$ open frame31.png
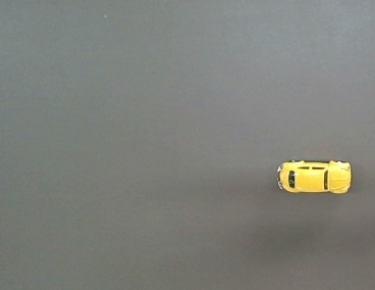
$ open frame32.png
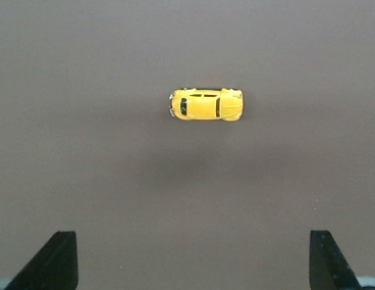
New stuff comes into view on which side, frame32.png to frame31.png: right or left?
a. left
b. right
a.

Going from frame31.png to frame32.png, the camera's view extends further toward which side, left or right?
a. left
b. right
b.

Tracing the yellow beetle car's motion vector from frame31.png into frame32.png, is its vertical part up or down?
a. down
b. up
b.

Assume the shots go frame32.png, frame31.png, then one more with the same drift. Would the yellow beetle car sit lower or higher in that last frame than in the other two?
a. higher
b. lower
b.

